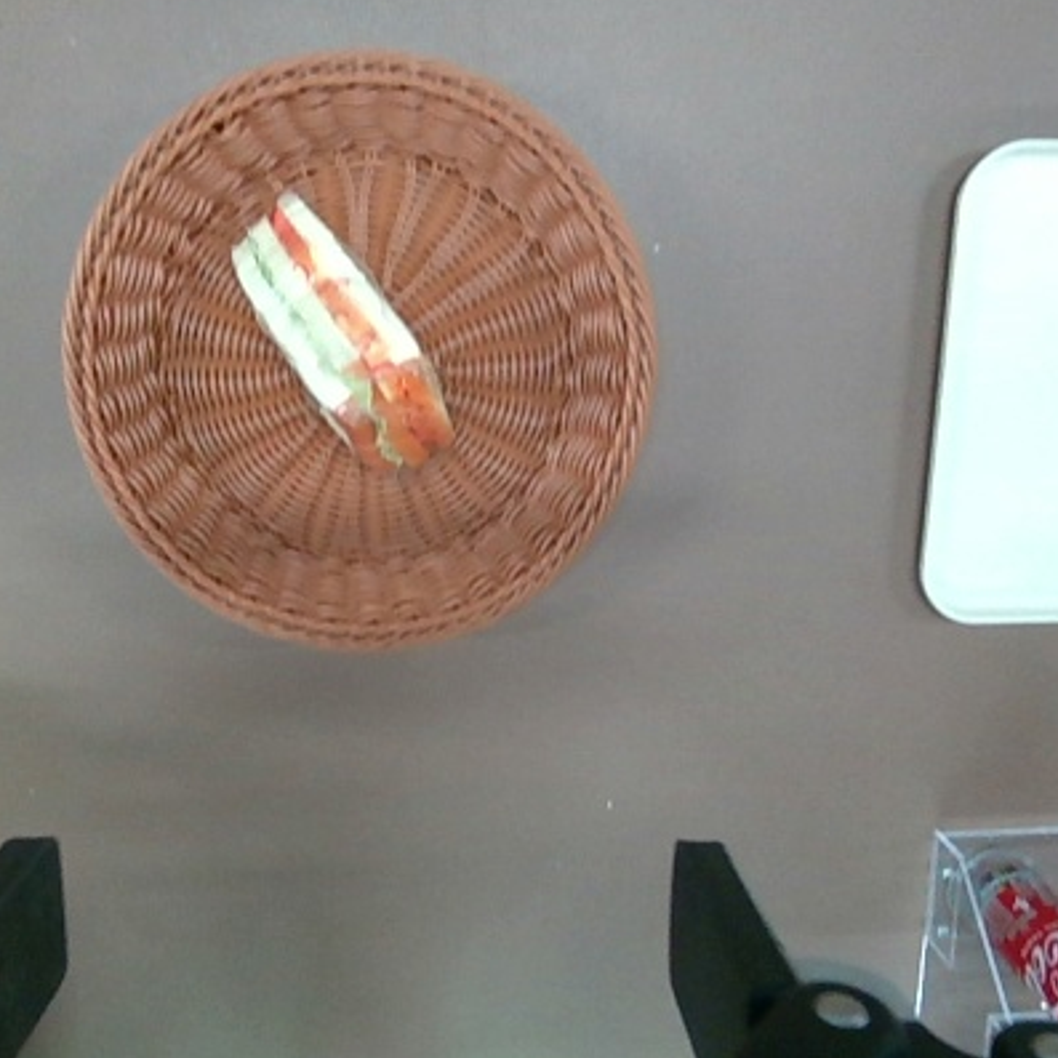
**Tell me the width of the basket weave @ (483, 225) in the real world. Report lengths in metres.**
0.289

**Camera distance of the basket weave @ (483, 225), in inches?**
21.3

